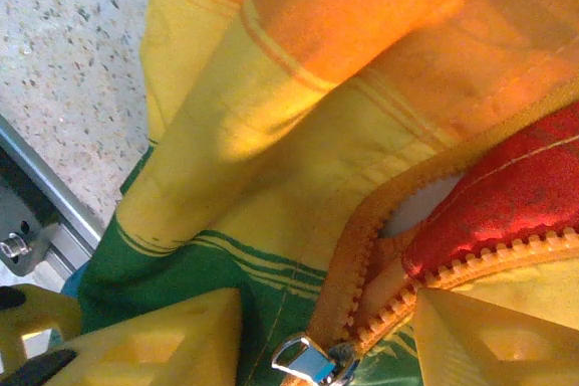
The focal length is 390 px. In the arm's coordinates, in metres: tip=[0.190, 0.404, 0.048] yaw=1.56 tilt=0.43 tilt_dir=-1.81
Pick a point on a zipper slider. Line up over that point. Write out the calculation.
Zipper slider: pixel (328, 371)
Spot straight below the gripper: (328, 307)
Gap right in the image ≈ 0.003 m
Gap up in the image ≈ -0.010 m
Image right, in the arm's axes = (cos(yaw), sin(yaw)) = (cos(1.56), sin(1.56)) = (0.011, 1.000)
Image up, in the arm's axes = (-sin(yaw), cos(yaw)) = (-1.000, 0.011)
Move = gap right × image right + gap up × image up = 0.003 × (0.011, 1.000) + (-0.010) × (-1.000, 0.011) = (0.010, 0.003) m
Target = tip + move = (0.190, 0.404) + (0.010, 0.003) = (0.200, 0.407) m
Distance to move = √(0.010² + 0.003²) = 0.010 m
Lined up already (within 0.02 m)? 0.010 < 0.02, so yes
